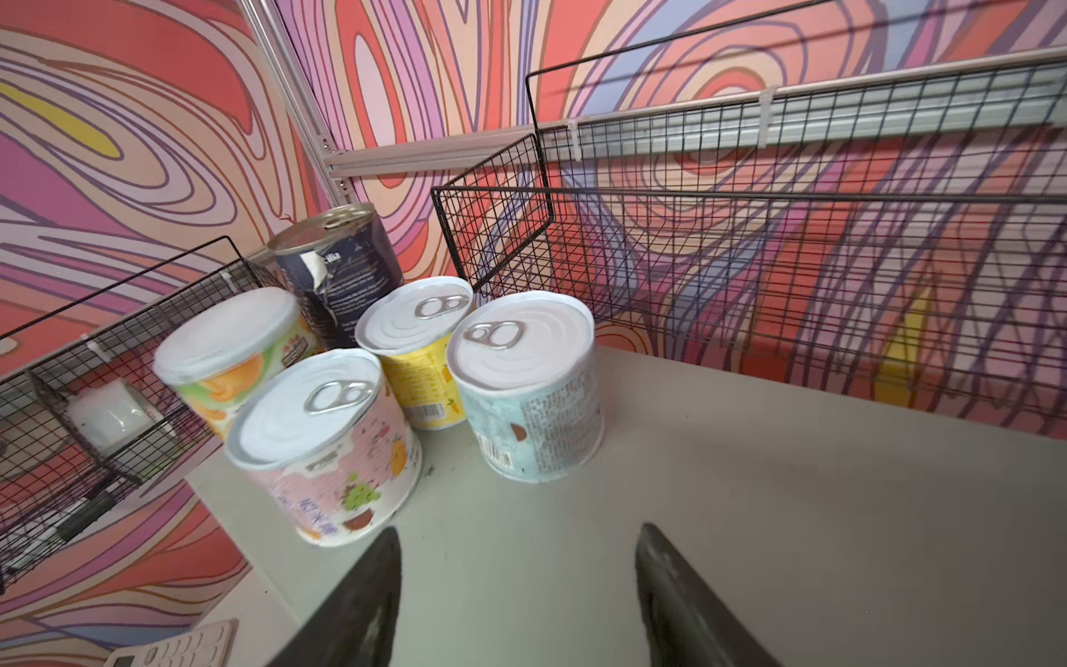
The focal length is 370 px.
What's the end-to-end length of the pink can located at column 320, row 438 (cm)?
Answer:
9.4cm
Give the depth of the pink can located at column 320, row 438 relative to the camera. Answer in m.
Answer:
0.164m
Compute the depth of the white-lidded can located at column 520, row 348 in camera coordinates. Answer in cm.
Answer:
18.2cm
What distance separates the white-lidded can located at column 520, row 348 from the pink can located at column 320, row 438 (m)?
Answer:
0.096m
